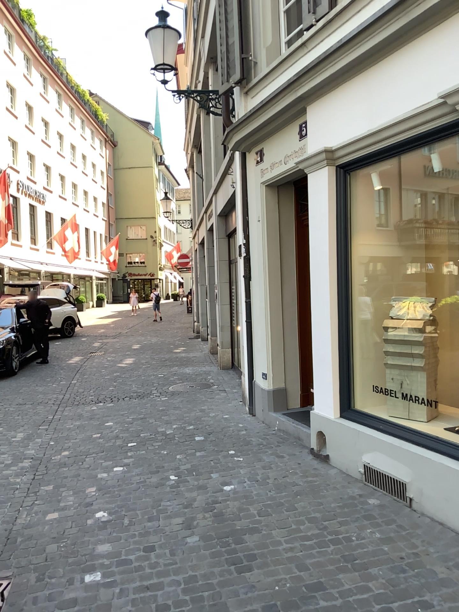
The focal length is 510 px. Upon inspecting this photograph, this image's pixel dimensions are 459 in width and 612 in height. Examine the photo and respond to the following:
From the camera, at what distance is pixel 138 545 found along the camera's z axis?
127 inches

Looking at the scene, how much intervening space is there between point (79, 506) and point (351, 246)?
10.1ft

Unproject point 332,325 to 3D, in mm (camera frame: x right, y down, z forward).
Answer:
(901, 185, 4500)

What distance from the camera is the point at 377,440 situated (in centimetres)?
387

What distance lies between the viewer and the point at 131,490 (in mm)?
4121

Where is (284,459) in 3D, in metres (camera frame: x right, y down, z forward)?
(0.49, 1.40, 4.61)

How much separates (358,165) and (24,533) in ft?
12.6

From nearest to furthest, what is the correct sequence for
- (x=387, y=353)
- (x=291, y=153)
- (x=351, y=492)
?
(x=351, y=492)
(x=387, y=353)
(x=291, y=153)

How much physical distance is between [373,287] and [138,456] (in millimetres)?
2717

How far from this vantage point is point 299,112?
184 inches

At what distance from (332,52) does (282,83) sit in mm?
703

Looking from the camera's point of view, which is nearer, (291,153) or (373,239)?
(373,239)

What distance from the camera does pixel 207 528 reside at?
339cm

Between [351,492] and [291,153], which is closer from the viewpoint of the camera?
[351,492]

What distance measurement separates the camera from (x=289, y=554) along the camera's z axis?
3.01 m

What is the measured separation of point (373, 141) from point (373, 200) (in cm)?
72

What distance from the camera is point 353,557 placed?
9.67ft

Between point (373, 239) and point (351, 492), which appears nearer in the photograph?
point (351, 492)

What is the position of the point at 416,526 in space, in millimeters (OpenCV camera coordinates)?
(1182, 1413, 3242)

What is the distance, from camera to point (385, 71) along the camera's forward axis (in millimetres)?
3646

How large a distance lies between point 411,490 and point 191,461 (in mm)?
1999

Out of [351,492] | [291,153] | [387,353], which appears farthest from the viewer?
[291,153]

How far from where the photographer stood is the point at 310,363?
16.0ft
